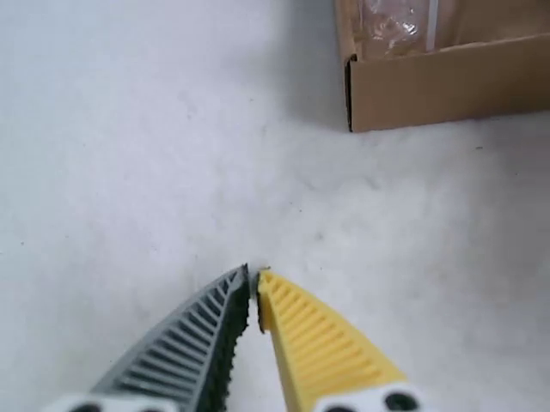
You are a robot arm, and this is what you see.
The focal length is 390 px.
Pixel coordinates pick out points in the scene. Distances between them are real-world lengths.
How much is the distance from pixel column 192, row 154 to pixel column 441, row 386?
Roughly 168 millimeters.

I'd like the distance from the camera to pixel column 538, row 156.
Roughly 185 millimeters.

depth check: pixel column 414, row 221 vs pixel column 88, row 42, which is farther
Pixel column 88, row 42.

